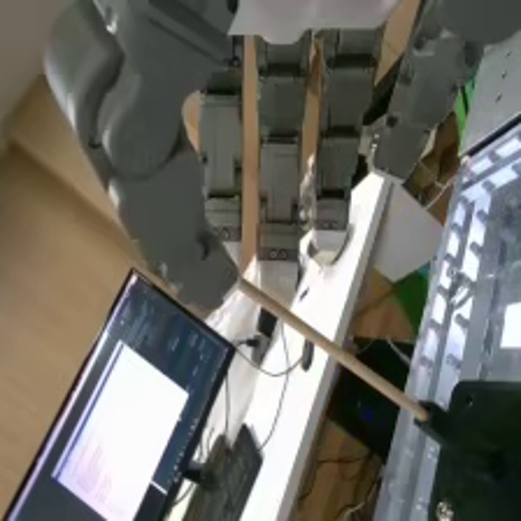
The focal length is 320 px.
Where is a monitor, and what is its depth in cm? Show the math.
Position in the image: (124, 440)
Opposite edges: (70, 394), (192, 457)
Size in pixels = sqrt((192 - 70)^2 + (457 - 394)^2) = 137 px
Actual size: about 32.4 cm
Distance = focal length * actual size / size in pixels = 320 * 32.4 / 137 = 75.7 cm
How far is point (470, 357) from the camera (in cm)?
22.1
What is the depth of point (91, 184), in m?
2.31
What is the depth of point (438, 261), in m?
0.28
